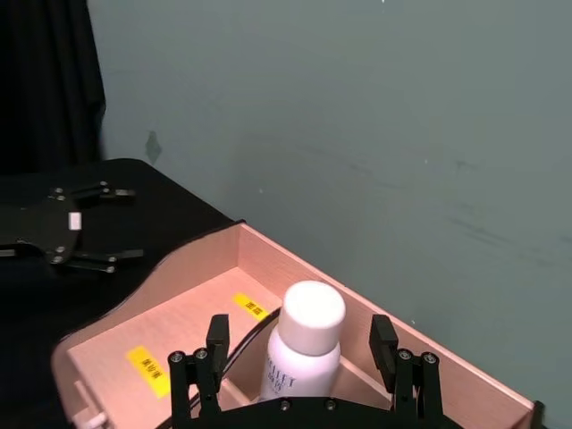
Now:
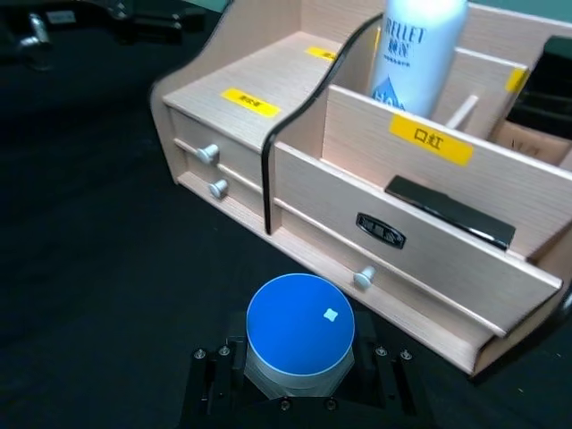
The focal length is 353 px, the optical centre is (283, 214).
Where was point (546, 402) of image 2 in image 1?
out of view
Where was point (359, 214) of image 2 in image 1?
out of view
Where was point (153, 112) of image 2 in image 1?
[54, 364]
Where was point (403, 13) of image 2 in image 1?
[277, 359]
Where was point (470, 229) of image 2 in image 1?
out of view
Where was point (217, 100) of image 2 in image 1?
[120, 362]
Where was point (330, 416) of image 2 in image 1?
on the gripper
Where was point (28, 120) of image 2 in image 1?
out of view
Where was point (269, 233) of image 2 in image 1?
out of view
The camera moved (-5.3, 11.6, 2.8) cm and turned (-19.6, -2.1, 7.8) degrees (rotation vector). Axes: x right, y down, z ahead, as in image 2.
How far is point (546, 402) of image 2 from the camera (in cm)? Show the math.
Same point in image 1: out of view, so can't triangulate
Depth ≈ 19.7 cm
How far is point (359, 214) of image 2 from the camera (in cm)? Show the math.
Same point in image 1: out of view, so can't triangulate
Depth ≈ 19.9 cm
